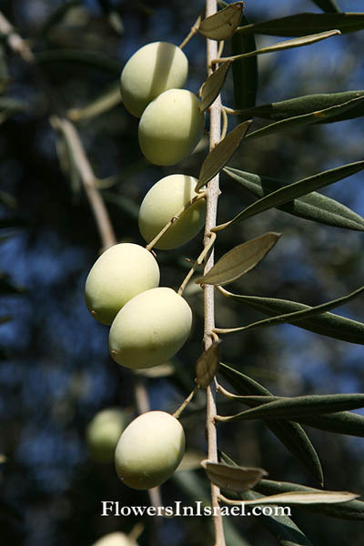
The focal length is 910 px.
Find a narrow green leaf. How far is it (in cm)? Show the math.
Position in the image: (298, 498)
Edges: (224, 501), (357, 496)
Size in the image = sqrt((357 - 224)**2 + (501 - 496)**2) = 133 px
Physical size ~ 3.3 cm
Distance = focal length * physical size / size in the image = 910 * 3.3 / 133 = 22.6 cm
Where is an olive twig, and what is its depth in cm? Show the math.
Position in the image: (197, 264)
Edges: (178, 293), (215, 233)
Size in the image = sqrt((215 - 178)**2 + (293 - 233)**2) = 70 px
Physical size ~ 1.8 cm
Distance = focal length * physical size / size in the image = 910 * 1.8 / 70 = 23.4 cm
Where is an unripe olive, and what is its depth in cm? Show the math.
Position in the image: (150, 328)
Edges: (115, 360), (183, 298)
Size in the image = sqrt((183 - 115)**2 + (360 - 298)**2) = 92 px
Physical size ~ 2.4 cm
Distance = focal length * physical size / size in the image = 910 * 2.4 / 92 = 23.7 cm
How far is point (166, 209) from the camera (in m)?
0.25
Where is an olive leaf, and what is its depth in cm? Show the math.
Position in the image: (287, 45)
Edges: (221, 60), (339, 32)
Size in the image = sqrt((339 - 221)**2 + (60 - 32)**2) = 121 px
Physical size ~ 3.4 cm
Distance = focal length * physical size / size in the image = 910 * 3.4 / 121 = 25.6 cm
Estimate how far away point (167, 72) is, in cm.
27.4
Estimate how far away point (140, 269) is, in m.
0.24
